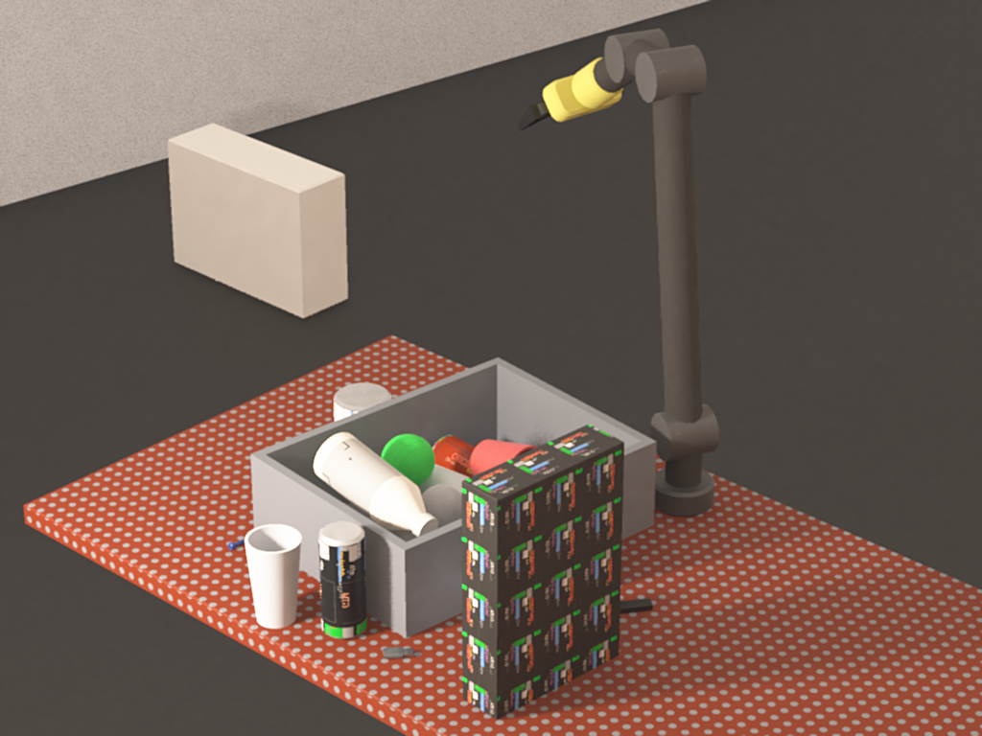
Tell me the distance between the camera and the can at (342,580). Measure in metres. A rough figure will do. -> 3.1 m
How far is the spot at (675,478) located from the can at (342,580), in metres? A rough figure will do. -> 0.5 m
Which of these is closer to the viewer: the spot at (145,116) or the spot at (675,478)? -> the spot at (675,478)
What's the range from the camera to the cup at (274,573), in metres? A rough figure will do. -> 3.2 m
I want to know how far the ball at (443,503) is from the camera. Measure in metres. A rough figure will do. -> 3.2 m
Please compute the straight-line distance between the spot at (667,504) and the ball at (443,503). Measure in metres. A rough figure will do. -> 0.3 m
